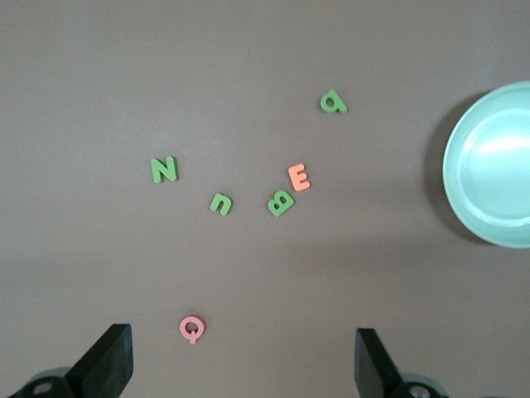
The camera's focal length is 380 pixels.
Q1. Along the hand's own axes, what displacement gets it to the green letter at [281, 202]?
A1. 2.7 cm to the right, 3.3 cm up, 33.1 cm forward

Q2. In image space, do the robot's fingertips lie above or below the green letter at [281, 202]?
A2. below

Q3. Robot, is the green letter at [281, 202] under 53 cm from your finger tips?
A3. yes

